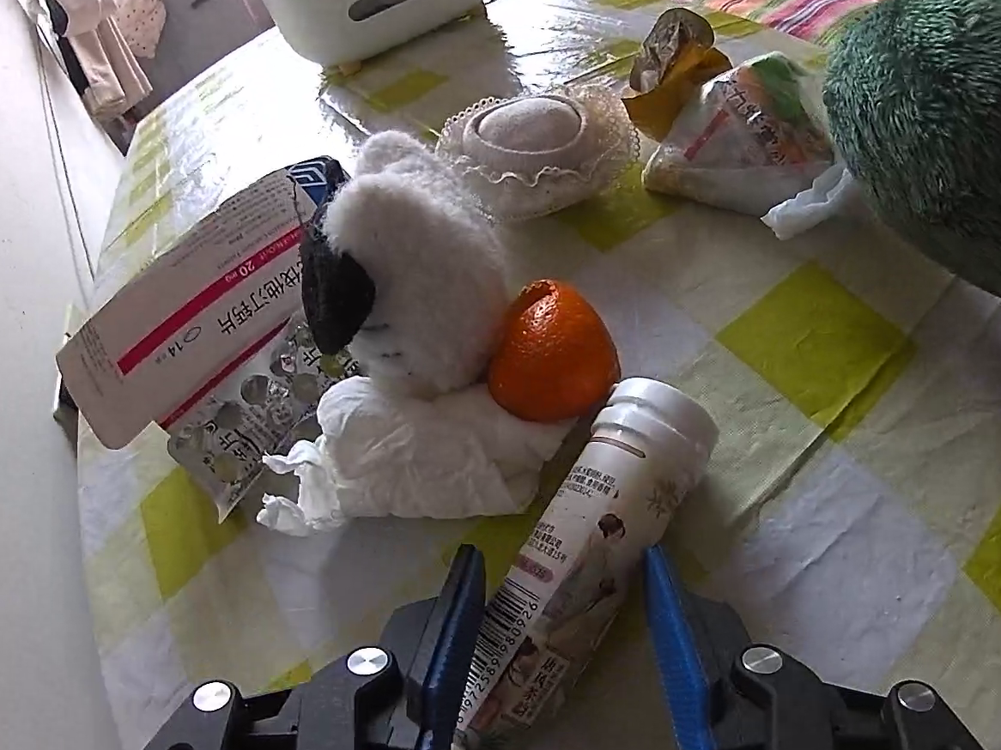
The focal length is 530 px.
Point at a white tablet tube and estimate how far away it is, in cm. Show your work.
Pixel: (602, 507)
Endpoints: (524, 542), (624, 602)
Size in the image = √((624 − 524)² + (602 − 542)²) = 117 px
Physical size ≈ 2.8 cm
Depth = focal length × physical size / size in the image = 530 × 2.8 / 117 = 12.7 cm
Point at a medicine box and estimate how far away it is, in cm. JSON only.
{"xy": [207, 310], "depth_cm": 17.2}
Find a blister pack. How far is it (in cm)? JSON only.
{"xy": [257, 421], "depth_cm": 17.6}
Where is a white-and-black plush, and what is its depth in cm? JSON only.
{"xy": [404, 284], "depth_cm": 11.9}
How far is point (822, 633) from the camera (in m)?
0.124
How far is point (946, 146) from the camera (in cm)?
7.9
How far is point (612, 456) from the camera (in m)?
0.125
